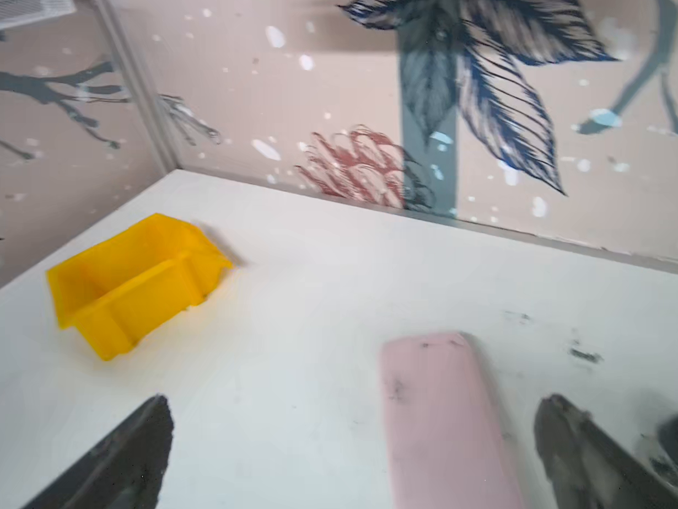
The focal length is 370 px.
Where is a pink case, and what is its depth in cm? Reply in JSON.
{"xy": [458, 494], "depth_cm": 26.5}
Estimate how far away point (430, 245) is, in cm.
51.1
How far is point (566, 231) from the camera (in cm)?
50.8
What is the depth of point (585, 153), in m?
0.45
